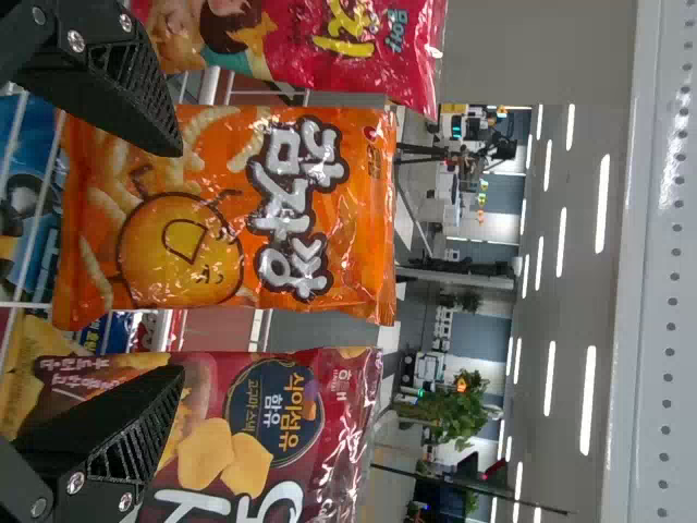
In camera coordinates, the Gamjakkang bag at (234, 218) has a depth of 0.269 m.
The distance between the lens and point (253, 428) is 0.267 m.
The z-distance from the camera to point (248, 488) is 0.265 m.
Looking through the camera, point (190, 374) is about 0.258 m away.
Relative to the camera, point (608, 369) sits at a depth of 0.277 m.
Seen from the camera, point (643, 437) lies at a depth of 0.264 m.
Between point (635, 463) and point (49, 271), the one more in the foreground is point (635, 463).
